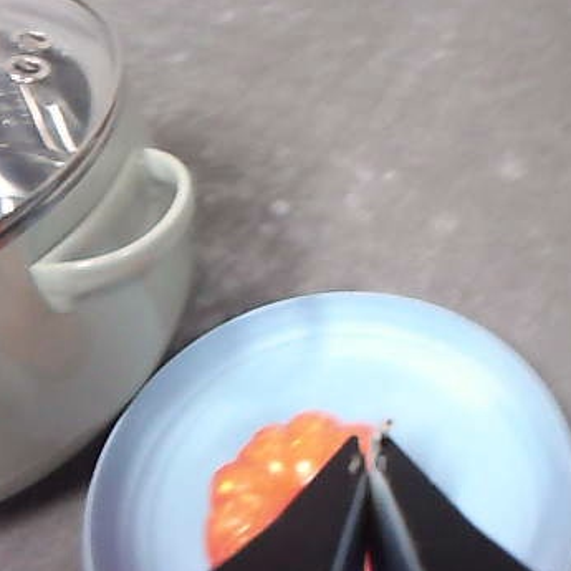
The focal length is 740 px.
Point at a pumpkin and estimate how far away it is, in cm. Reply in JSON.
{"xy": [265, 479], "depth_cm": 27.2}
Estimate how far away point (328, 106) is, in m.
0.519
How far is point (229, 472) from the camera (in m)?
0.275
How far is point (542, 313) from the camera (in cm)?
38.9
